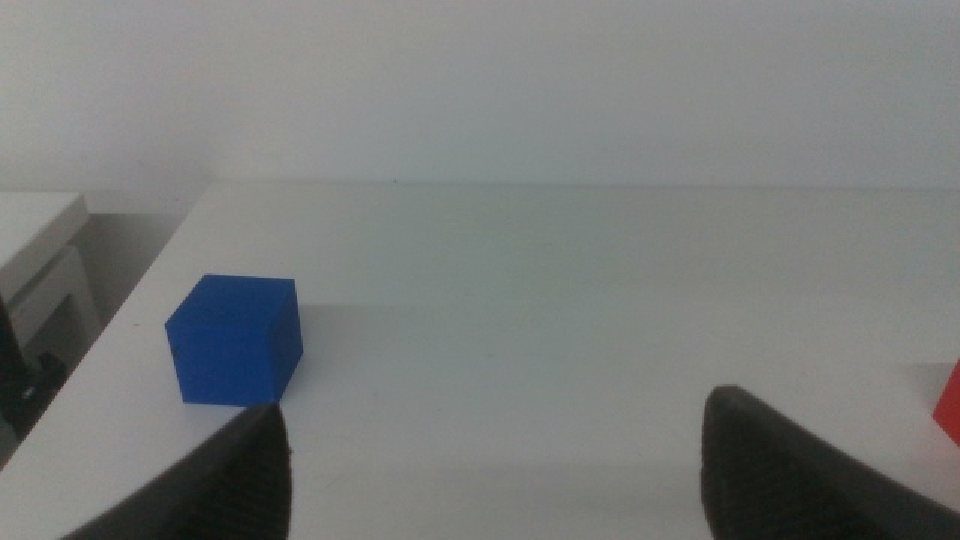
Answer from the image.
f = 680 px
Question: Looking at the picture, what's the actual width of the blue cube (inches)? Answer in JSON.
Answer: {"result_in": 2.9}

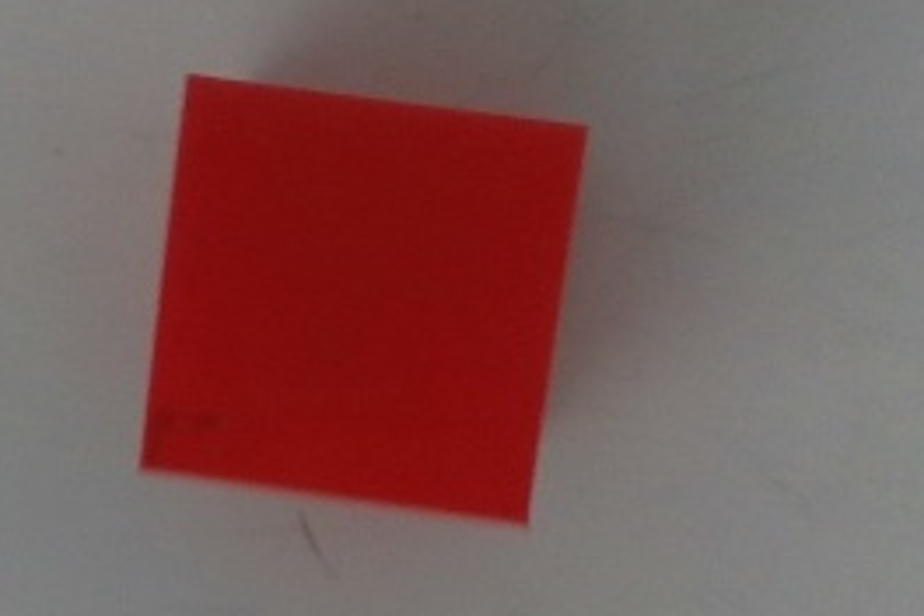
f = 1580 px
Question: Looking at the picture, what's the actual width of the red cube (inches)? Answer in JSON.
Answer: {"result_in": 1.9}

